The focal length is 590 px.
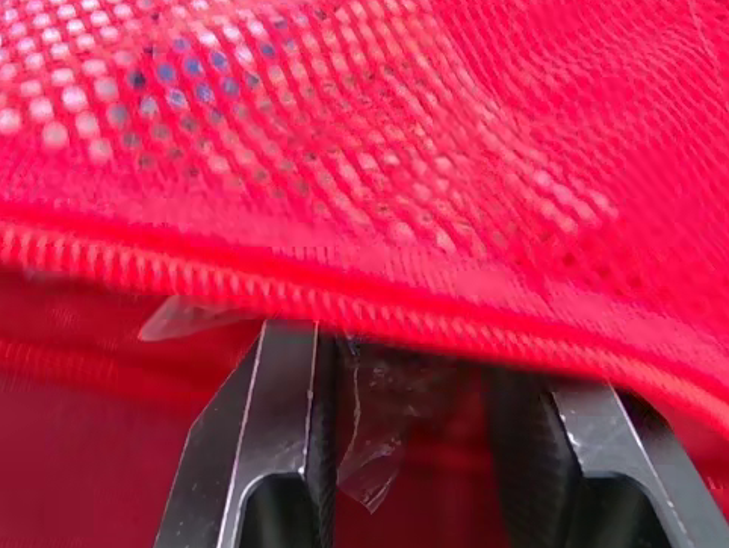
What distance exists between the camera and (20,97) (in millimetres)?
67

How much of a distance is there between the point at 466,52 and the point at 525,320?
0.058m

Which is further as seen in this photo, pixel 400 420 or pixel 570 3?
pixel 570 3

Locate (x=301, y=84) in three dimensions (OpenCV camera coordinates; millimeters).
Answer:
(-9, -28, 85)

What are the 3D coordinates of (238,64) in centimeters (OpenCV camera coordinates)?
(-1.8, -2.9, 8.1)

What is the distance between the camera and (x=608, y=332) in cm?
6.8

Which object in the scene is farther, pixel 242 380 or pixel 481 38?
pixel 481 38

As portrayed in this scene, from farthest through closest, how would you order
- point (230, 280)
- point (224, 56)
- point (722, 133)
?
point (722, 133) > point (224, 56) > point (230, 280)

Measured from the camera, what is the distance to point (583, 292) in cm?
7.5

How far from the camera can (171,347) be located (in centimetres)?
9.4

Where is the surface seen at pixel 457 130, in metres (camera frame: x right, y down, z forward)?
(0.014, -0.022, 0.091)

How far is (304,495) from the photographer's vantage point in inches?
2.37

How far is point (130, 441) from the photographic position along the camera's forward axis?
0.091m

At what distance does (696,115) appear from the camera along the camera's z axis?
0.107 m

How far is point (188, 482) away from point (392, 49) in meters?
0.075

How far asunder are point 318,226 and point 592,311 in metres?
0.033

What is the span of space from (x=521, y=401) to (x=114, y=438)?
6.3 cm

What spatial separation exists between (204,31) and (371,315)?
0.165 ft

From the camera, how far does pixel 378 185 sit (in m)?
0.076

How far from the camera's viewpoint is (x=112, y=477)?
0.089 m

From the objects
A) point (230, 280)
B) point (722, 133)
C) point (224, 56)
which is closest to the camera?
point (230, 280)

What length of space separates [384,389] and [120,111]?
0.050 meters

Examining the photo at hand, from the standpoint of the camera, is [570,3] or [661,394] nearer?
[661,394]
